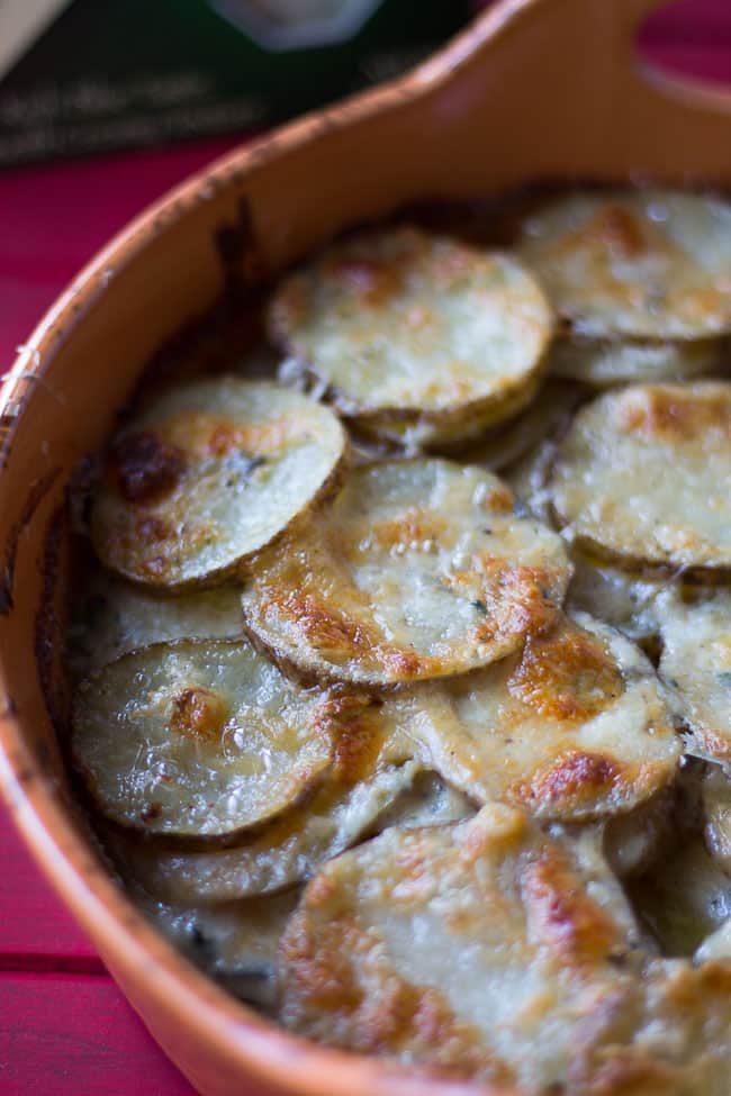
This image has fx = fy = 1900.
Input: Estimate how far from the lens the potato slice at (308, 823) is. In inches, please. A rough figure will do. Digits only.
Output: 12
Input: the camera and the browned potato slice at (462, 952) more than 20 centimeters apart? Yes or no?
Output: yes
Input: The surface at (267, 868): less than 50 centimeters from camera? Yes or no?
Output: yes
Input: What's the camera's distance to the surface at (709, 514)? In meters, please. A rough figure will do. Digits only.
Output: 0.36
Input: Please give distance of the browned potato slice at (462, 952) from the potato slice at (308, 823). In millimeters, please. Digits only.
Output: 37
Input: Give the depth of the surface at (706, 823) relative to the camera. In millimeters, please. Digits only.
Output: 323
